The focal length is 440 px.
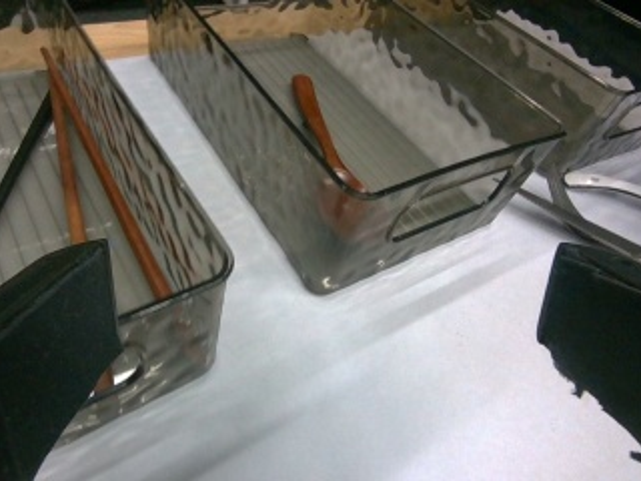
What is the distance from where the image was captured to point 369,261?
23.0cm

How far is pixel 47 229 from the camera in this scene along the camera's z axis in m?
0.21

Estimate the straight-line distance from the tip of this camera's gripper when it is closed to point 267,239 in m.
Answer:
0.14

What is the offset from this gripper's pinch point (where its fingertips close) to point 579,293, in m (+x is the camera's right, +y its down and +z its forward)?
(0.045, 0.002, -0.033)

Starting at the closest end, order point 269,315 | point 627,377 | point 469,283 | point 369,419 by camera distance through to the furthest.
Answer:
point 627,377
point 369,419
point 269,315
point 469,283

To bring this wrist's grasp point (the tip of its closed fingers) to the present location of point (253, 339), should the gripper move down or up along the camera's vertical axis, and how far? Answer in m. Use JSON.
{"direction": "down", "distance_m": 0.040}

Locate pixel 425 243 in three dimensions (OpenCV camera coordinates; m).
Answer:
(0.060, 0.002, 0.258)

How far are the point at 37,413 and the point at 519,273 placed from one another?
273 mm

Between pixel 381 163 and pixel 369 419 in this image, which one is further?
pixel 381 163

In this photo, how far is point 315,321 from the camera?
222 mm

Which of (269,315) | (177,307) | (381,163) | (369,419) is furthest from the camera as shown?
(381,163)

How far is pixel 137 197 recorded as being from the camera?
219 millimetres

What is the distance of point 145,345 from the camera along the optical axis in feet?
0.45

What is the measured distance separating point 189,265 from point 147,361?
0.05 metres

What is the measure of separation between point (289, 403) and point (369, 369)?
4.4 centimetres

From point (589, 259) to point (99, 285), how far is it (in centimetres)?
8.9

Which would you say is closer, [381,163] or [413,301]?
[413,301]

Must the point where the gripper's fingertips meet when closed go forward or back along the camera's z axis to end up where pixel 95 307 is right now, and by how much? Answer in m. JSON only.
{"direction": "back", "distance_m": 0.037}

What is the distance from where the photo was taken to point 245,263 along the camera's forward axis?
0.771 feet

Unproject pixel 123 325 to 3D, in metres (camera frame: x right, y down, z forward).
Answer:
(-0.056, 0.024, 0.119)

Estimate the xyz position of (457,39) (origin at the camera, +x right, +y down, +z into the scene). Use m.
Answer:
(0.116, -0.171, 0.379)

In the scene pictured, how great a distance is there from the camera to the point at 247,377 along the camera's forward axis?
195mm

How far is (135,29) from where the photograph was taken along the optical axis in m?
0.40

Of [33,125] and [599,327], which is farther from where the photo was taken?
[33,125]

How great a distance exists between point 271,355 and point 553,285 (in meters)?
0.14

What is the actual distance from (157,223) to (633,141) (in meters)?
0.40

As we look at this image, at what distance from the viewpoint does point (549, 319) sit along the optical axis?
0.09 meters
